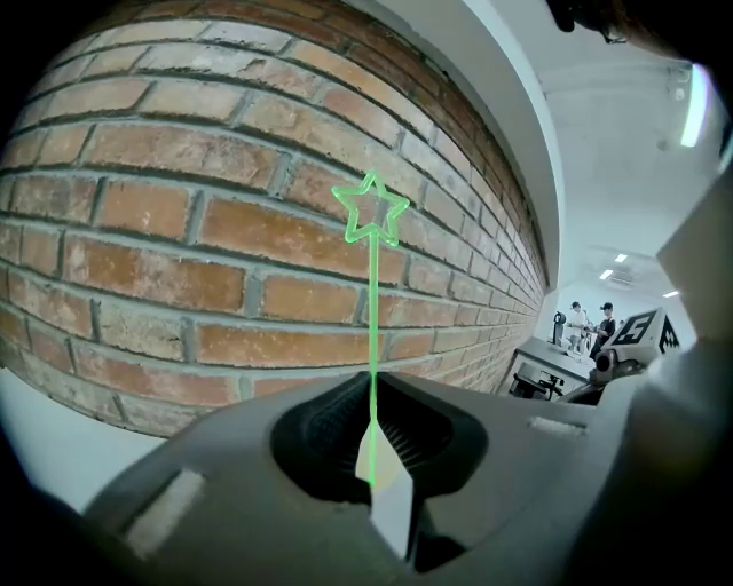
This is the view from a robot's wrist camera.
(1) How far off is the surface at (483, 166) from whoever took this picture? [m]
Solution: Depth: 0.305 m.
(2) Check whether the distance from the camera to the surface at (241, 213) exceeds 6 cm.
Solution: yep
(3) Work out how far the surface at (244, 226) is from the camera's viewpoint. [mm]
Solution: Depth: 130 mm.
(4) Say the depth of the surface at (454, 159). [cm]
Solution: Somewhere near 24.9 cm.
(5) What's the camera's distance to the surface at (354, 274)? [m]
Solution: Somewhere near 0.199 m.
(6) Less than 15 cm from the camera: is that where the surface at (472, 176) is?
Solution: nope
